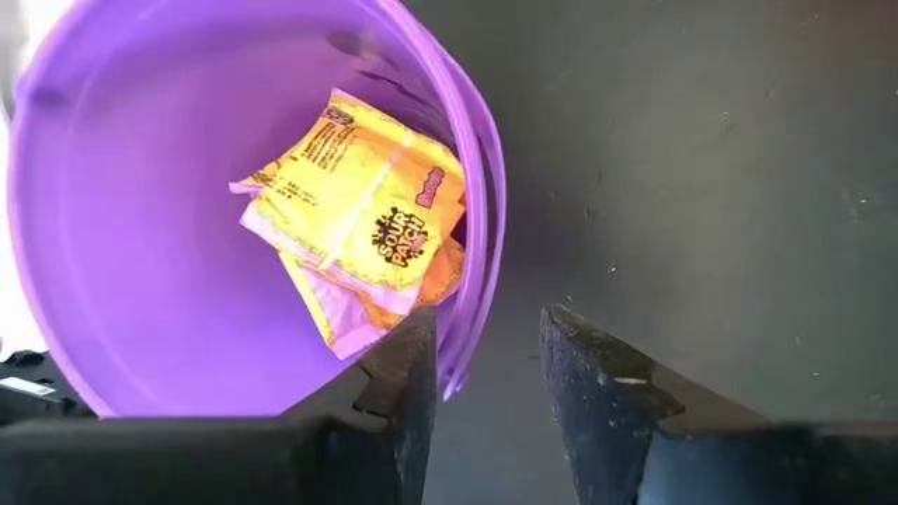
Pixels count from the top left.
Operator: how far do the fingers have to go forward to get to the yellow Sour Patch packet near (359, 195)
Report lengths in millimetres.
Robot: Approx. 55 millimeters.
Operator: Based on the hand-eye camera, up or down to aim at the yellow Sour Patch packet near (359, 195)?
Robot: Up.
Operator: Give the lateral move that would center the gripper on the yellow Sour Patch packet near (359, 195). Report lengths in millimetres.
Robot: Left 40 millimeters.
